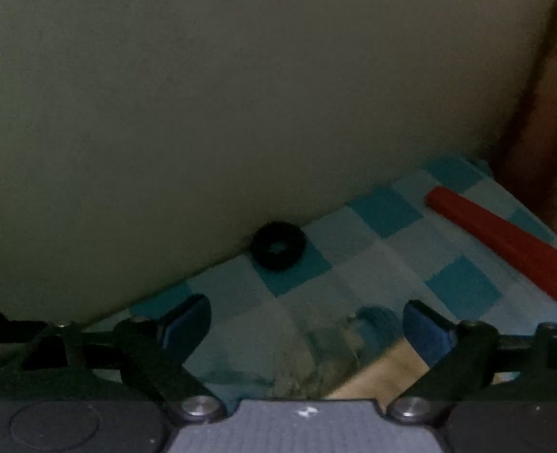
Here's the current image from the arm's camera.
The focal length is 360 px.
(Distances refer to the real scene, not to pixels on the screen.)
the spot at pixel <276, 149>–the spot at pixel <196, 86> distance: 0.08 m
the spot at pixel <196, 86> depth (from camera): 0.18 m
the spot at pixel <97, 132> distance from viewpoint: 0.17 m
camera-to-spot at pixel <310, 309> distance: 0.27 m
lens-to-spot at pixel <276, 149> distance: 0.25 m
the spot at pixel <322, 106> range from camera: 0.24 m
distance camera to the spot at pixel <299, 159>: 0.27 m
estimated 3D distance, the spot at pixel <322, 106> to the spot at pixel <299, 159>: 0.05 m
